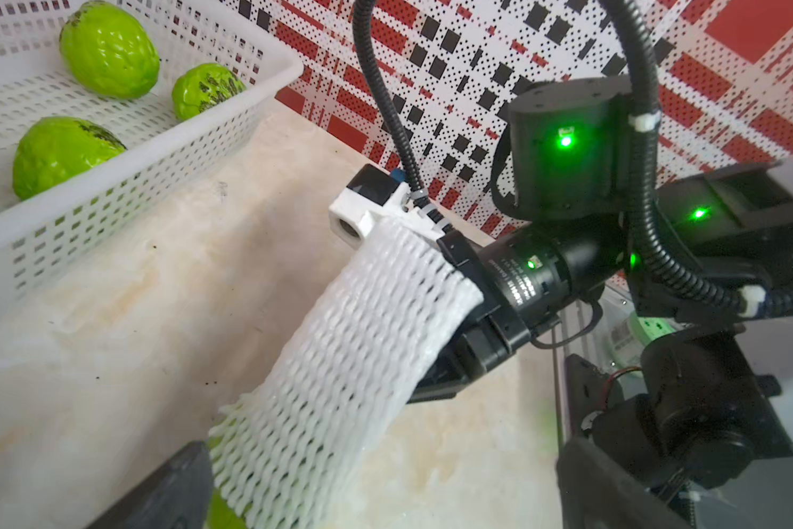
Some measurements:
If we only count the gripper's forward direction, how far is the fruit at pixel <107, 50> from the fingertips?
299 mm
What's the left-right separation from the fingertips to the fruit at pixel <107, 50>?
246 mm to the left
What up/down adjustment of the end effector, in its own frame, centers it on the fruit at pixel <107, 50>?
97 mm up
